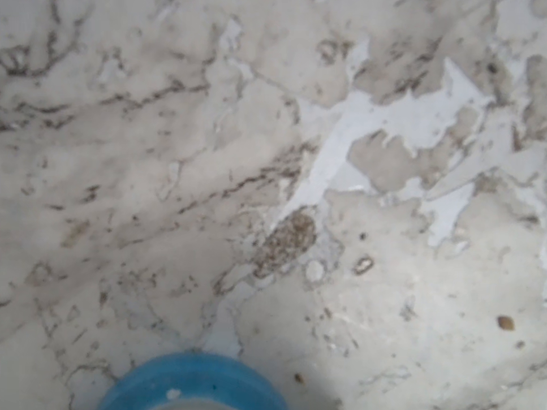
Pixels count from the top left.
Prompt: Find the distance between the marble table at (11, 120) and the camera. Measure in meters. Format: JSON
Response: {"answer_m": 0.074}

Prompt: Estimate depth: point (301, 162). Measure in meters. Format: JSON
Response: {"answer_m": 0.089}

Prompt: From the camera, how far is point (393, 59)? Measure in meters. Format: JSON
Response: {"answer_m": 0.091}

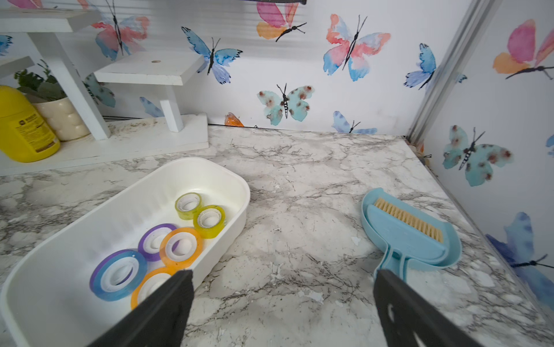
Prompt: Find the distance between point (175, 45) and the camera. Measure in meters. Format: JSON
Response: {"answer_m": 0.454}

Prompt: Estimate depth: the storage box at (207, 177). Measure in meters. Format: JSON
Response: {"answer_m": 0.334}

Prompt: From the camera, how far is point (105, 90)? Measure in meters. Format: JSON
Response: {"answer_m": 0.525}

